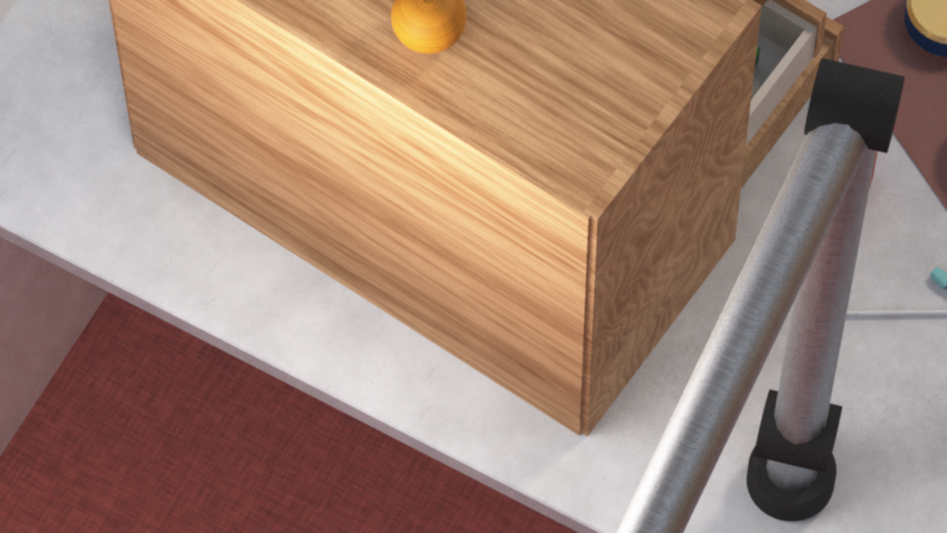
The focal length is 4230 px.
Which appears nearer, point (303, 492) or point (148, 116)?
point (148, 116)

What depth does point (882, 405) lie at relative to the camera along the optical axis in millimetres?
3852

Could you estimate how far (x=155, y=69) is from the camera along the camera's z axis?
3.771 m

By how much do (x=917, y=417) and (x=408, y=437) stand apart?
0.463 metres

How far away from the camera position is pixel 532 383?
3.810m

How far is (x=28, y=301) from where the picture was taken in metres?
4.487

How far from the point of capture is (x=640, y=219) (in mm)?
3567

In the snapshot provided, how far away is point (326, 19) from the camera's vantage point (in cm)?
352.4

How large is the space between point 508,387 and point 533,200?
0.408 metres

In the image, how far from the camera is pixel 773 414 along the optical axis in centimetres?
369.1

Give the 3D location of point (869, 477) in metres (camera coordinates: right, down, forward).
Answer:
(0.358, 0.191, 3.821)

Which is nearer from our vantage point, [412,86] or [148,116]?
[412,86]

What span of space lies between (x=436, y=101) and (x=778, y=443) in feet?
1.513

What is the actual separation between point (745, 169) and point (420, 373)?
0.355 m

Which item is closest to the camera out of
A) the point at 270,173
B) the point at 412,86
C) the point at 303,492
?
the point at 412,86

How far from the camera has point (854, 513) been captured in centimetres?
380.6

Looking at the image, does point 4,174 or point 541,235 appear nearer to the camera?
point 541,235

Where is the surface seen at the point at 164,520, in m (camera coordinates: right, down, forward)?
(-0.336, 0.276, 4.607)

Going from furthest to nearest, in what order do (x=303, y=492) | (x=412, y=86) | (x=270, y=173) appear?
(x=303, y=492) → (x=270, y=173) → (x=412, y=86)

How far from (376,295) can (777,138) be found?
40.6 centimetres

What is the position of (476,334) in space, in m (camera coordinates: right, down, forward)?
(0.003, 0.061, 3.798)

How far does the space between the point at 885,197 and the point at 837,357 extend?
1.314 feet

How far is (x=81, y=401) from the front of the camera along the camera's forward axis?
466.9 cm
